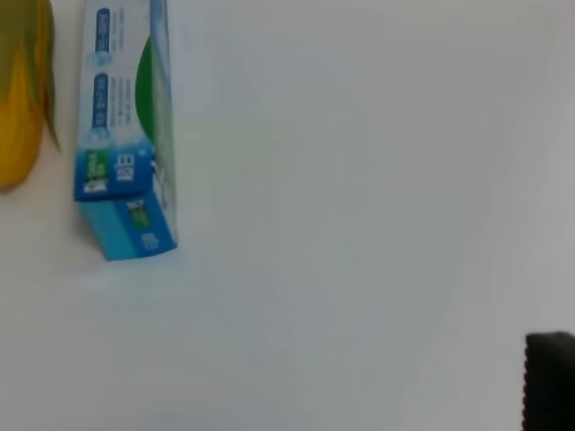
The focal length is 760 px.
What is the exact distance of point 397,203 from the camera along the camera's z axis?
1.370ft

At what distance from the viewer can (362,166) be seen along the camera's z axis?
43.6 centimetres

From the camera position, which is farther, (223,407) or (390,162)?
(390,162)

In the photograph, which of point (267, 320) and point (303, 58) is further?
point (303, 58)

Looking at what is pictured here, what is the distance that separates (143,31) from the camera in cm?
43.2

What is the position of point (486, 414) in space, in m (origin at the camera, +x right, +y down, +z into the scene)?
(0.089, 0.089, 0.338)

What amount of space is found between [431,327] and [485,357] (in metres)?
0.03

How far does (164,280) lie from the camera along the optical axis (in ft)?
1.27

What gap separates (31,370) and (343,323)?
148 mm

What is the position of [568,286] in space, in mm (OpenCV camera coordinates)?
(140, 35, 380)

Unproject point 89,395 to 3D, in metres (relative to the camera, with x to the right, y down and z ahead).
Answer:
(-0.090, 0.082, 0.349)

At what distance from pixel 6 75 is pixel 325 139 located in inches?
7.28

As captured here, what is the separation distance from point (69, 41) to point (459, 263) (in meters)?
0.30

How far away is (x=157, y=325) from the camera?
1.218 ft

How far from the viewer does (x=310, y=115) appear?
1.520 feet

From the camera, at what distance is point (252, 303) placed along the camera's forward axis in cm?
37.8

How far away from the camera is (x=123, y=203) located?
36.7 centimetres

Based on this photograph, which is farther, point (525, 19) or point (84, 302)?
point (525, 19)

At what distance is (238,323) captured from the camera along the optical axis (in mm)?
371

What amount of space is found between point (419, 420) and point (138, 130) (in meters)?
0.20

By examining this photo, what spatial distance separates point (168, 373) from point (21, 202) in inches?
5.50
